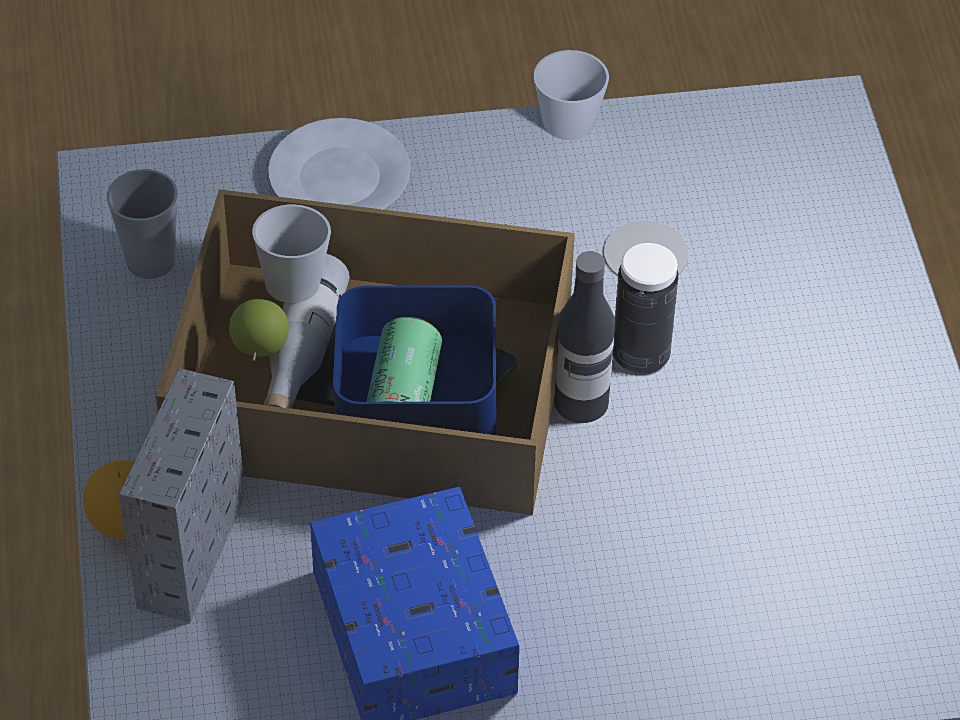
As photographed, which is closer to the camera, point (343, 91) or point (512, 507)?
point (512, 507)

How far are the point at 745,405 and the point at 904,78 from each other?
1740mm

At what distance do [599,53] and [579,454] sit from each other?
5.886 ft

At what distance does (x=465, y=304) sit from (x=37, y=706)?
3.760 ft

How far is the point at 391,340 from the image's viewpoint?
282.4 cm

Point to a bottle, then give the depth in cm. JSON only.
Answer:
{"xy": [585, 345], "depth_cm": 277.9}

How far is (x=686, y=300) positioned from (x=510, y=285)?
0.203 meters

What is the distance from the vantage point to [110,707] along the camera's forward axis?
8.669 ft

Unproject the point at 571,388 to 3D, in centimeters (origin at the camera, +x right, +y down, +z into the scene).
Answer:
(9.9, 3.1, 283.9)

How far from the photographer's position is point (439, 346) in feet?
9.346

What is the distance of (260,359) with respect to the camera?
293.0cm

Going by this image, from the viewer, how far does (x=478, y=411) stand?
9.057ft

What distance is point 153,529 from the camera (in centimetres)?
259.5

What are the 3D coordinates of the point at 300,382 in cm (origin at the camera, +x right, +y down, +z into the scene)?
(-19.3, 2.4, 283.3)

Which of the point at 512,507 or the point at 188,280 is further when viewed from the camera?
the point at 188,280

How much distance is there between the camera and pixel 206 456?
262.2cm

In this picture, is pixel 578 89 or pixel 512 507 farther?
pixel 578 89

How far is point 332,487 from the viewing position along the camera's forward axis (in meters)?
2.819
